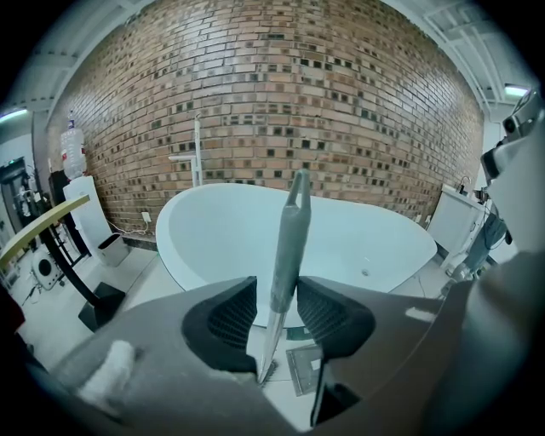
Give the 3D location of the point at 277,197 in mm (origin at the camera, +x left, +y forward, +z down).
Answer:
(-9, 726, -89)

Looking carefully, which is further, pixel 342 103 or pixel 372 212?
pixel 372 212

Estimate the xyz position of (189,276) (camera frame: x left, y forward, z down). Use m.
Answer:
(0.133, 0.166, 0.097)

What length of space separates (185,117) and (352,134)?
98.7 cm

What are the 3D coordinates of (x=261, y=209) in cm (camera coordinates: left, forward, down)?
(7.7, 67.7, -2.4)

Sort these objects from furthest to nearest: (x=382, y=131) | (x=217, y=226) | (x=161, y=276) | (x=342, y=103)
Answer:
(x=161, y=276)
(x=382, y=131)
(x=342, y=103)
(x=217, y=226)

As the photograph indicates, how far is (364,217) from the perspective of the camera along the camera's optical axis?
0.76m

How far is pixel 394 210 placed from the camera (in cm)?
88.3

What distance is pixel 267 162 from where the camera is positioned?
0.70m

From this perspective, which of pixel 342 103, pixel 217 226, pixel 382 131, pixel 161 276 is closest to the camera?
pixel 217 226

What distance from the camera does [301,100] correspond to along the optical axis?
54.9cm

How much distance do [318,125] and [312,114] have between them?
6.9cm

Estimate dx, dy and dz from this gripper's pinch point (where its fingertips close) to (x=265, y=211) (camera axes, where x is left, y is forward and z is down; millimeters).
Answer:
(63, 576, -64)

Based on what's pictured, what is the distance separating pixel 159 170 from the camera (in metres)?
0.67

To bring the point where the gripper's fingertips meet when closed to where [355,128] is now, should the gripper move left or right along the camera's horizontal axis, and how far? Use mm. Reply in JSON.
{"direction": "right", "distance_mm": 466}

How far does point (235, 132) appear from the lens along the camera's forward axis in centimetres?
61.7

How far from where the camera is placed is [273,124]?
0.61 metres

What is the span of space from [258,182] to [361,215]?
702 millimetres

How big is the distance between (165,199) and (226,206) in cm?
61.9

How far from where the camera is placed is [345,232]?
758mm

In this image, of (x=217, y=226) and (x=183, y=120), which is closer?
(x=217, y=226)

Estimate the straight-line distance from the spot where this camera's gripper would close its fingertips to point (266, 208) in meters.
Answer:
0.59

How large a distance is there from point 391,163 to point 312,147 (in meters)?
0.62

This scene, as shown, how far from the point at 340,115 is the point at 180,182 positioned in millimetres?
1062

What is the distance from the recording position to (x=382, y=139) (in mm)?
632

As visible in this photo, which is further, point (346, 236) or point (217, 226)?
point (346, 236)

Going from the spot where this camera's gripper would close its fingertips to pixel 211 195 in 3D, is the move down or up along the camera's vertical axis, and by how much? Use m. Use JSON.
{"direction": "up", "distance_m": 0.131}
